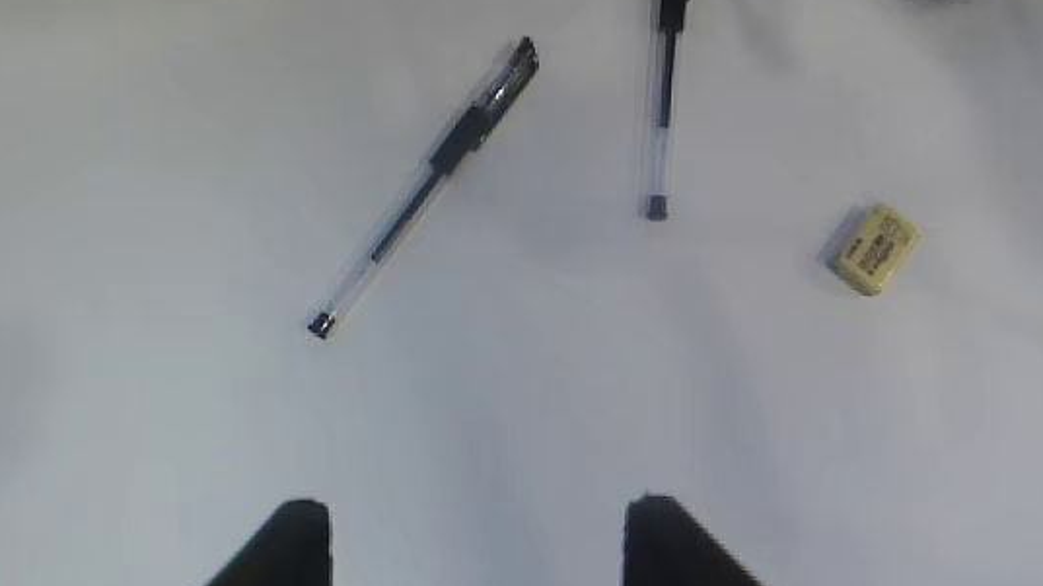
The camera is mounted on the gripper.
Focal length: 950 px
Estimate the eraser's real width, not how big it looks in the image. Use m. Digits only. 0.023
At what distance from the camera does the eraser appear in m? Digits only. 0.396
How long do you think the eraser is in m? Digits only. 0.036
